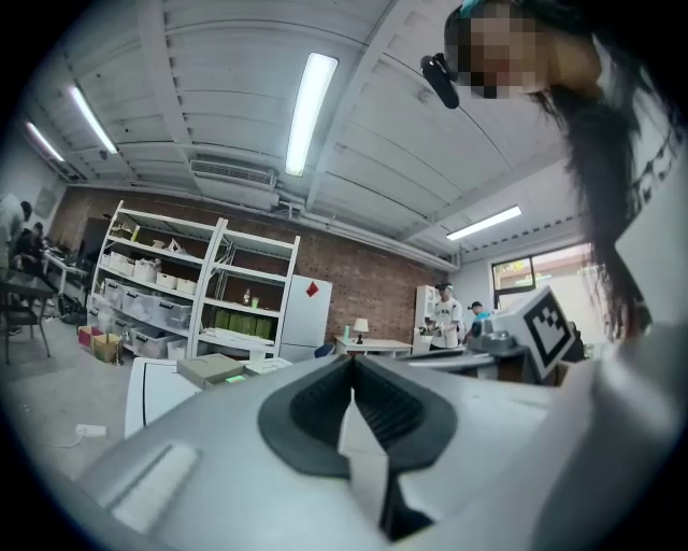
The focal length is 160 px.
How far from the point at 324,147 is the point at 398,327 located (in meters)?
3.152

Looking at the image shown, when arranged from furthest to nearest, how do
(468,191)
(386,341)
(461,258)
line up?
(461,258)
(386,341)
(468,191)

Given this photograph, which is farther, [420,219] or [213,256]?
[420,219]

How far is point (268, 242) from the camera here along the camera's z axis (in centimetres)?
182.7

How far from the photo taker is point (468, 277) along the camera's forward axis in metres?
3.502

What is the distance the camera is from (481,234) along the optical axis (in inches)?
105.95

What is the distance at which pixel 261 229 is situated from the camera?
7.877 feet

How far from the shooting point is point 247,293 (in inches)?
67.21

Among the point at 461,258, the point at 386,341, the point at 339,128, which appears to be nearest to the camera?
the point at 339,128

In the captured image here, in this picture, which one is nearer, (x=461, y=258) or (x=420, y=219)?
(x=420, y=219)

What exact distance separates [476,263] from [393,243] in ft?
7.863

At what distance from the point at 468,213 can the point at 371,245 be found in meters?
1.827

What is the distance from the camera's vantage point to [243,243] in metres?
2.009

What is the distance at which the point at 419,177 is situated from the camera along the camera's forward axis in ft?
5.844

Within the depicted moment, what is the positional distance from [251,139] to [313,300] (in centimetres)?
211.0

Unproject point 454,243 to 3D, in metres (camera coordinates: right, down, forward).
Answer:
(2.436, -0.725, 3.264)

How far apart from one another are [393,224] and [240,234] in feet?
8.370

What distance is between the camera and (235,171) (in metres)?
1.653

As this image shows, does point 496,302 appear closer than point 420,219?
No

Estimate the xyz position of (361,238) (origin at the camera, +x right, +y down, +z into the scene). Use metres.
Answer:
(0.260, -0.653, 2.786)

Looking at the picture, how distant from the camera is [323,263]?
2.720 metres

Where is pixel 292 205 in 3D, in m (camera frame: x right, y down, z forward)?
(-0.789, -1.035, 2.199)

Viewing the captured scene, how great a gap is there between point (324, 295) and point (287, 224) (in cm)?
143.8
